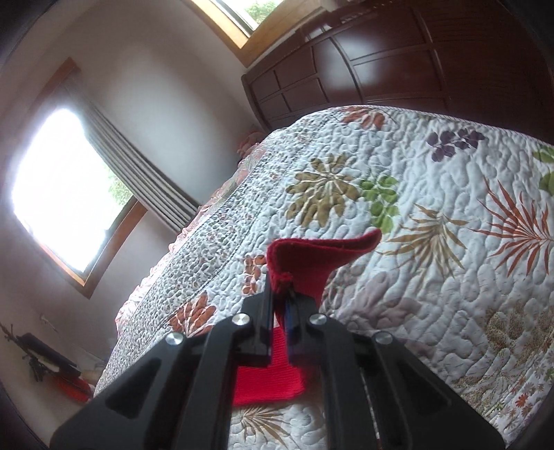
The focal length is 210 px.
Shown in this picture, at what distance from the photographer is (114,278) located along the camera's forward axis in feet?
5.70

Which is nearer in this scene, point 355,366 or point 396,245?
point 355,366

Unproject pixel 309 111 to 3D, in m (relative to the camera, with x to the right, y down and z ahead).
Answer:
(0.156, -0.603, 0.980)

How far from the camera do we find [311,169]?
1.046 feet

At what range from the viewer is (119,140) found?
130.0 centimetres

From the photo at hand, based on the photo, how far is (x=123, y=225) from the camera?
1.68 meters

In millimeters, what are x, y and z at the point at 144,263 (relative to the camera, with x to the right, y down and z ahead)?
(-1394, 378, 1871)

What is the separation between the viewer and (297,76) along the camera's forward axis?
2.806ft

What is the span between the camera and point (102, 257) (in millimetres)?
1628

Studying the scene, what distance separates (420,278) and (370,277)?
0.176 feet

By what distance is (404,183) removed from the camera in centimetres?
20.0

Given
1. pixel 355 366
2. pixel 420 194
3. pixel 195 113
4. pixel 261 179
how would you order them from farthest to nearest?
1. pixel 195 113
2. pixel 261 179
3. pixel 420 194
4. pixel 355 366

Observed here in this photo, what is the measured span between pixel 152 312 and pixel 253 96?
4.833ft

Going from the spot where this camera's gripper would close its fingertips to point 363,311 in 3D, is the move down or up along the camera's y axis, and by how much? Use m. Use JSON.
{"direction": "down", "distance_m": 0.045}

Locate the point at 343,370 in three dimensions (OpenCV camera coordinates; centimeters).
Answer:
(1.9, 4.3, 5.1)

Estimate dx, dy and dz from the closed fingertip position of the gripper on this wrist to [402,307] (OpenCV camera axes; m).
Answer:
(0.107, 0.034, 0.025)

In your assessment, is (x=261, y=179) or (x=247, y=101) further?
(x=247, y=101)

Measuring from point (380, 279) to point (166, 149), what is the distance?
1.94m

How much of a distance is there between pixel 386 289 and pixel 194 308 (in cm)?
34.1

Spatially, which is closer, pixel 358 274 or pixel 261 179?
pixel 358 274

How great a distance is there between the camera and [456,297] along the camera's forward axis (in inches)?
4.65

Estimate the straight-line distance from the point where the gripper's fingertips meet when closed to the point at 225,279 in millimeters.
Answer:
262

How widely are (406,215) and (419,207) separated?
0.62 inches

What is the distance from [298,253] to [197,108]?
6.612 feet

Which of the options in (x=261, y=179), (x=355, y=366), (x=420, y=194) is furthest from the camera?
(x=261, y=179)

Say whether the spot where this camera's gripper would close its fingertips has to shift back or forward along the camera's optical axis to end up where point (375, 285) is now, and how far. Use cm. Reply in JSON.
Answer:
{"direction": "forward", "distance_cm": 5.5}

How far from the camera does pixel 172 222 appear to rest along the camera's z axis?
173.7cm
